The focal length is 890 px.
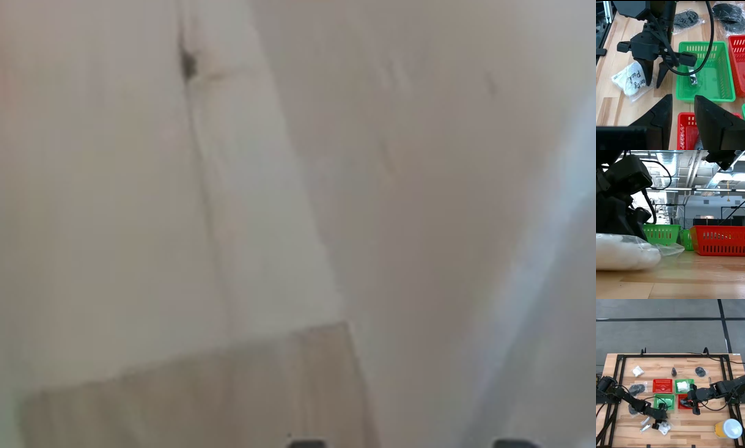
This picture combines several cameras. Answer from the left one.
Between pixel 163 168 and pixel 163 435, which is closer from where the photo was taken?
pixel 163 435

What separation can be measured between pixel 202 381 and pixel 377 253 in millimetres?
31

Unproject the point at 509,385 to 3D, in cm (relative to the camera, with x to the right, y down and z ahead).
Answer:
(2.9, 2.2, 11.9)

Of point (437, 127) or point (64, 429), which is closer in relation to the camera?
point (64, 429)

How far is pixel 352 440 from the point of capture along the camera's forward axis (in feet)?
0.381

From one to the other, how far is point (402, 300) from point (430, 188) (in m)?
0.019

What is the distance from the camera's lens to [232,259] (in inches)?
5.11

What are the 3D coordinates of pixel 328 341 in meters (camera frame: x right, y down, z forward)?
(0.004, 0.017, 0.123)

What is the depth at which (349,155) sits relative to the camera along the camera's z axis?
0.139m

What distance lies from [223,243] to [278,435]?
30 mm

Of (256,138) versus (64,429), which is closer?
(64,429)

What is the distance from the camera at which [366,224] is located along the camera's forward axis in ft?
0.435

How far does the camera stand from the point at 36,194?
0.136m

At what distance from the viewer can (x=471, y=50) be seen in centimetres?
14.8

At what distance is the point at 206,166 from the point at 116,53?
27 mm

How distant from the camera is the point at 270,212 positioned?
0.134 meters

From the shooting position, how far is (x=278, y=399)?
119 millimetres

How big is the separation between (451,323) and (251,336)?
2.8cm

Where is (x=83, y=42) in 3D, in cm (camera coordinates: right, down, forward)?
(-3.4, -2.9, 15.0)

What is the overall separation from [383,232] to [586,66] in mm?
46

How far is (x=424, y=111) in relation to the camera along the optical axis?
14.2cm
